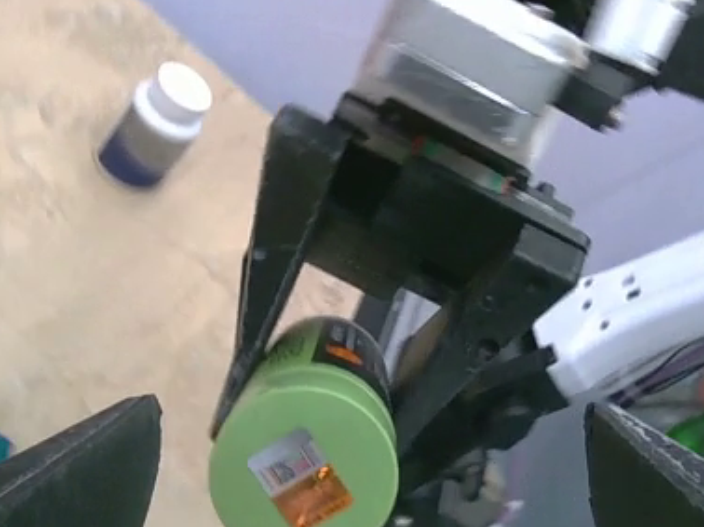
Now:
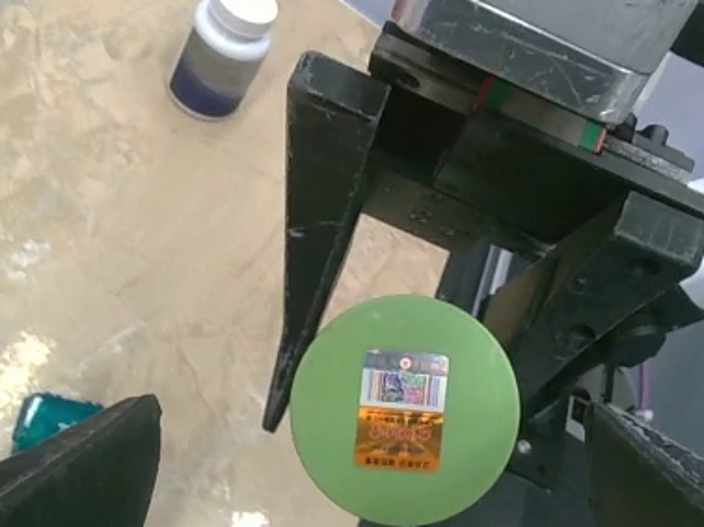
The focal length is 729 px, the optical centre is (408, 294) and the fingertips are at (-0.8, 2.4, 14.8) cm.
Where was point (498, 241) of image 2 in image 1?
[415, 287]
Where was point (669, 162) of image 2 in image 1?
[555, 209]
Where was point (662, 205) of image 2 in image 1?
[549, 236]
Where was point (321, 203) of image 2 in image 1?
[284, 228]
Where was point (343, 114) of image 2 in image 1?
[311, 152]
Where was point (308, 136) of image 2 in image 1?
[282, 169]
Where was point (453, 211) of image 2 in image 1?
[385, 253]
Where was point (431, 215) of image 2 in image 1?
[364, 258]
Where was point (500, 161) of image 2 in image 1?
[426, 203]
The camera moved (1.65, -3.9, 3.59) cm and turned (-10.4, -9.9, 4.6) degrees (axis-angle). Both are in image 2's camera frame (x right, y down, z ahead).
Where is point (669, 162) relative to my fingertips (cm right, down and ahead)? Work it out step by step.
In image 1: (555, 209)
Lens distortion: small
With the camera's turn undone = (555, 209) rotated by (10.4, 9.9, -4.6) degrees = (688, 44)
Shift in y = 44 − 162 = -118 px
Pixels from centre = 44 − 294 = -250 px
Depth = (focal length × move down − pixels from centre × move ahead) ÷ shift = (729 × (-3.9) − (-250) × 3.59) ÷ (-118) = (-2843.1 − (-897.5)) ÷ (-118) = -1945.6 ÷ (-118) = 16.5 cm
Right of the camera = (x − centre x) × depth ÷ focal length = (669 − 408) × 16.5 ÷ 729 = 5.9 cm
Down from the camera = (y − centre y) × depth ÷ focal length = (162 − 294) × 16.5 ÷ 729 = -3.0 cm
Offset = (right, down, depth) − fingertips = (5.9, -3.0, 16.5) − (-0.8, 2.4, 14.8) = (6.7, -5.4, 1.7) cm
Between the fingers? no
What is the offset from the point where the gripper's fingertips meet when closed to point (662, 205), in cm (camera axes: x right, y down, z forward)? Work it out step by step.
In image 1: (549, 236)
Lens distortion: small
With the camera's turn undone = (549, 236) rotated by (10.4, 9.9, -4.6) degrees = (682, 75)
Shift in y = 75 − 205 = -130 px
Pixels from centre = 75 − 294 = -219 px
Depth = (focal length × move down − pixels from centre × move ahead) ÷ shift = (729 × (-3.9) − (-219) × 3.59) ÷ (-130) = (-2843.1 − (-786.21)) ÷ (-130) = -2056.89 ÷ (-130) = 15.8 cm
Right of the camera = (x − centre x) × depth ÷ focal length = (662 − 408) × 15.8 ÷ 729 = 5.5 cm
Down from the camera = (y − centre y) × depth ÷ focal length = (205 − 294) × 15.8 ÷ 729 = -1.9 cm
Offset = (right, down, depth) − fingertips = (5.5, -1.9, 15.8) − (-0.8, 2.4, 14.8) = (6.3, -4.3, 1.0) cm
Between the fingers? no
